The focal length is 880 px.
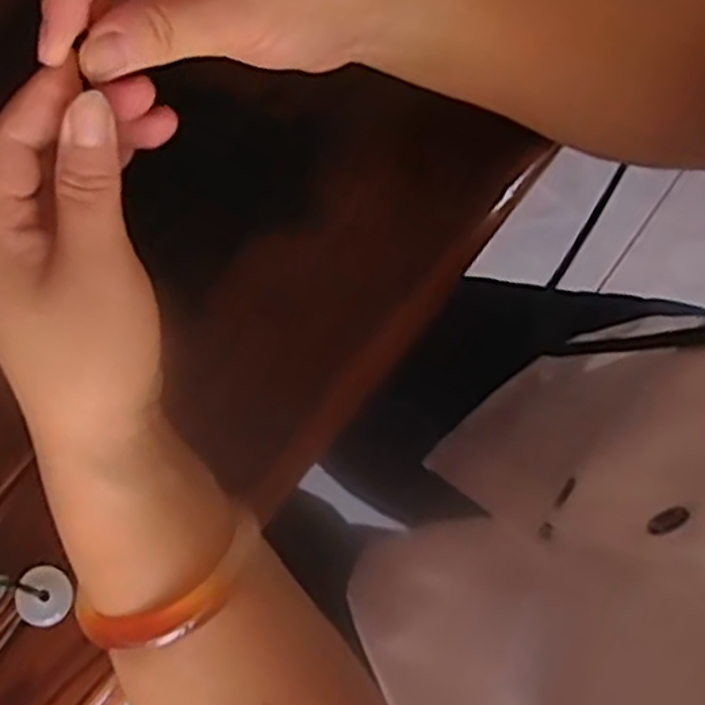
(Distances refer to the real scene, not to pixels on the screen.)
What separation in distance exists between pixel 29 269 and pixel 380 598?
29.3 cm

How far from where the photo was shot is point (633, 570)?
11.03 inches

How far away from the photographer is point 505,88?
34.6cm

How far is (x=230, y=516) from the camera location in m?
0.307

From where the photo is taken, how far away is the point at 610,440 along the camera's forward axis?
32.1cm

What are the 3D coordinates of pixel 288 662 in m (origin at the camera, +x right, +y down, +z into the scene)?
(-0.023, 0.104, 0.305)

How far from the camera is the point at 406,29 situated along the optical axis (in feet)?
0.966

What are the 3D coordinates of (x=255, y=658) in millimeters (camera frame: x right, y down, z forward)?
(-34, 101, 299)

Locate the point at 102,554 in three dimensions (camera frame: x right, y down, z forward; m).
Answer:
(-0.081, 0.064, 0.278)

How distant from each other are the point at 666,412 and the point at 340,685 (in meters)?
0.147

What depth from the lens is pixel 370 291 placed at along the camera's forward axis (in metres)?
0.405

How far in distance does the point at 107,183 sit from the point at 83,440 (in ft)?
0.263

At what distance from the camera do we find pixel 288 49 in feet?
0.915

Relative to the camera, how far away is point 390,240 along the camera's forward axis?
0.401 m

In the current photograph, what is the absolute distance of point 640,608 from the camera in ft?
0.893
